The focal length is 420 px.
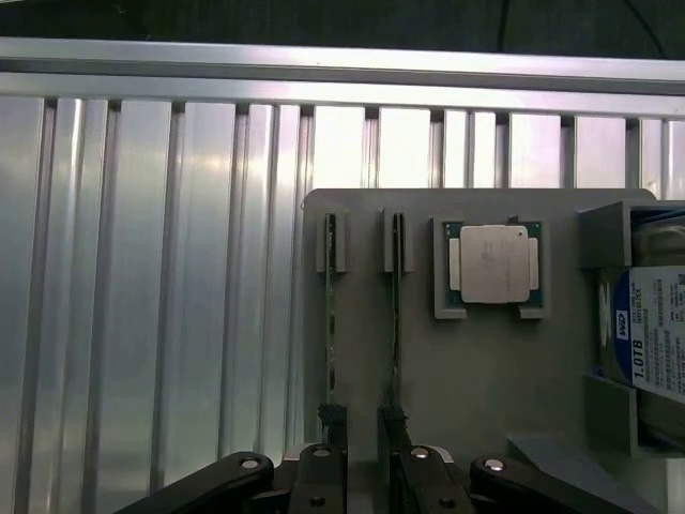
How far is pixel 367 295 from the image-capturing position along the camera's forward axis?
244 mm

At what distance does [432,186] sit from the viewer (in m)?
0.257

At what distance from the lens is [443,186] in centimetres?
25.4

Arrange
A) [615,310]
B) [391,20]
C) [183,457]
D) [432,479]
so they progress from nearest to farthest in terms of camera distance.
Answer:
[432,479] < [615,310] < [183,457] < [391,20]

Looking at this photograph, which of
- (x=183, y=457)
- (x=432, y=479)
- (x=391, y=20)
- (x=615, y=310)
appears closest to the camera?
(x=432, y=479)

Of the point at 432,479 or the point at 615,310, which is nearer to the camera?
the point at 432,479

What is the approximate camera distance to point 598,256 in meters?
0.227

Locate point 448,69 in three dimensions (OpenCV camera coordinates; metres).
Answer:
(0.066, -0.119, 0.258)

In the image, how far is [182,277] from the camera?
0.830 feet

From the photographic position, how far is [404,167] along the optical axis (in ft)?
0.836

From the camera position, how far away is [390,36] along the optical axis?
1.115 m

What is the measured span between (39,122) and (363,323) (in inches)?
9.22

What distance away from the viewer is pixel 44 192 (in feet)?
0.839

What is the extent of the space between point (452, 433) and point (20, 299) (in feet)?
0.879

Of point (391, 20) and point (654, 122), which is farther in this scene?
point (391, 20)

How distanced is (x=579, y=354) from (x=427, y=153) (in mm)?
147

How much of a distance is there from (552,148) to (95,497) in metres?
0.345

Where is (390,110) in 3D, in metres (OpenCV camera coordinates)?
(0.030, -0.093, 0.258)

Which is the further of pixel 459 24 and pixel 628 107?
pixel 459 24

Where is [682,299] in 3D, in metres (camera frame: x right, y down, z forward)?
(0.146, 0.016, 0.179)

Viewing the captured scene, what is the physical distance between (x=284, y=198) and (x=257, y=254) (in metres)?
0.037

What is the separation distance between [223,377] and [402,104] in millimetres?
198

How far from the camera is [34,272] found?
253 mm
